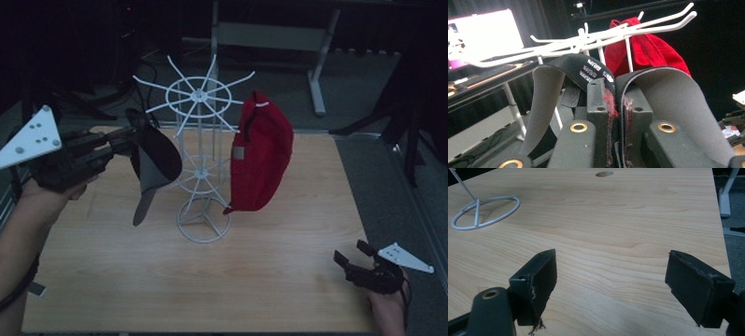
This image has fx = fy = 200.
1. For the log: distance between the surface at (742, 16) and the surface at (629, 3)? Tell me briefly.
Estimated: 0.66 m.
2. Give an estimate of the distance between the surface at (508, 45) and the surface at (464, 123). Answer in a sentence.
It's about 0.87 m.
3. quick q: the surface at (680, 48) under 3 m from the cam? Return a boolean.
true
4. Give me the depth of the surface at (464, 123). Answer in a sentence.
I'd say 1.86 m.
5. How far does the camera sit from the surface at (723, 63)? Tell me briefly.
About 1.24 m from the camera.
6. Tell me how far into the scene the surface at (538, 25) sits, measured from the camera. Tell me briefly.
2.53 m.
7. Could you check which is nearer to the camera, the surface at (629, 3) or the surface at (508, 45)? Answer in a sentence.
The surface at (629, 3) sits closer.
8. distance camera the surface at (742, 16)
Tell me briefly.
1.12 m.
